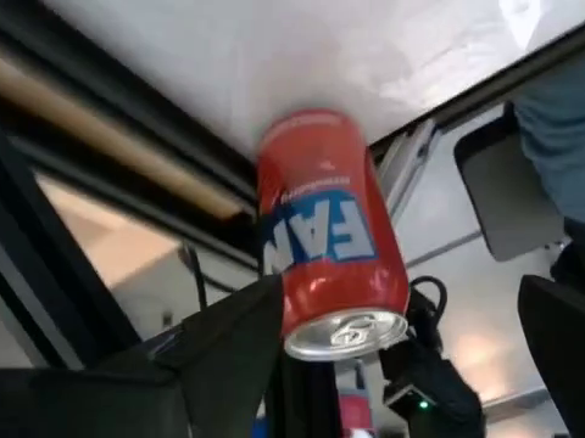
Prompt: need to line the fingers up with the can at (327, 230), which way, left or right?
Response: The can at (327, 230)? left.

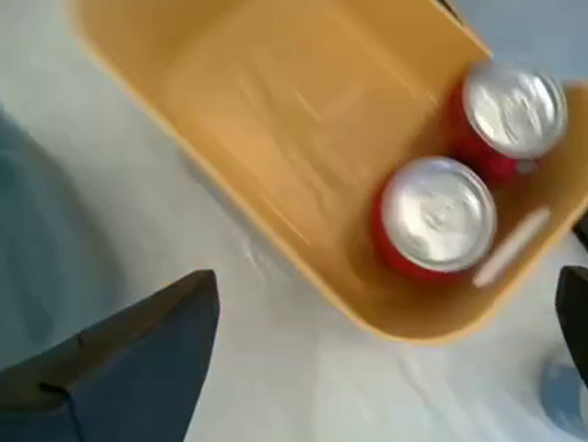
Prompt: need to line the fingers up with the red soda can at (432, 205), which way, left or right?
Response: The red soda can at (432, 205)? right.

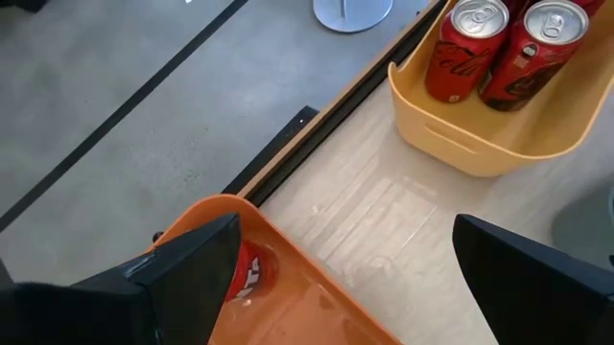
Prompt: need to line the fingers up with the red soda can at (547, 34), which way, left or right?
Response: The red soda can at (547, 34)? right.

